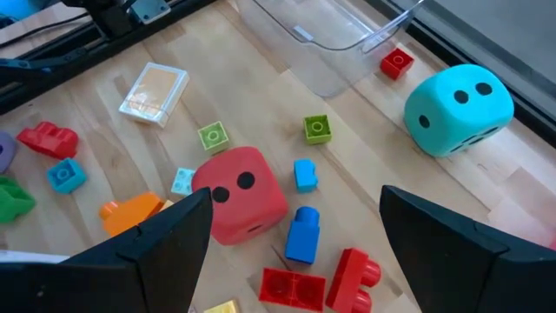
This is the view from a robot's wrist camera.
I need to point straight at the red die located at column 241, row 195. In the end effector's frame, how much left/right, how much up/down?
left: 0.044 m / down: 0.076 m
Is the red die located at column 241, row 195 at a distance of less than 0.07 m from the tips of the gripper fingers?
no
